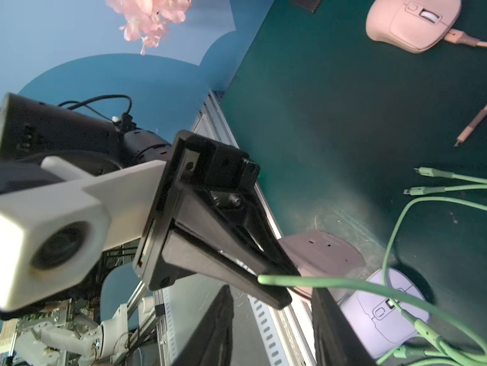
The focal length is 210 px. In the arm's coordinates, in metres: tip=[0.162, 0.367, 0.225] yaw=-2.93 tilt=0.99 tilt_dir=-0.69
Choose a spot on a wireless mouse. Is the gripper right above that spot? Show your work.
Wireless mouse: at (410, 24)
Where the gripper would land: (398, 262)
Gap right in the image ~ 0.055 m
Gap up in the image ~ 0.247 m
Image right, in the arm's axes = (cos(yaw), sin(yaw)) = (cos(-2.93), sin(-2.93)) = (-0.978, -0.210)
Image up, in the arm's axes = (-sin(yaw), cos(yaw)) = (0.210, -0.978)
Move = gap right * image right + gap up * image up = 0.055 * (-0.978, -0.210) + 0.247 * (0.210, -0.978) = (-0.002, -0.253) m
Goal = tip + move = (0.162, 0.367) + (-0.002, -0.253) = (0.160, 0.114) m
Length of the move = sqrt((-0.002)**2 + (-0.253)**2) = 0.253 m
Lined up (within 0.02 m)? 0.253 >= 0.02, so no
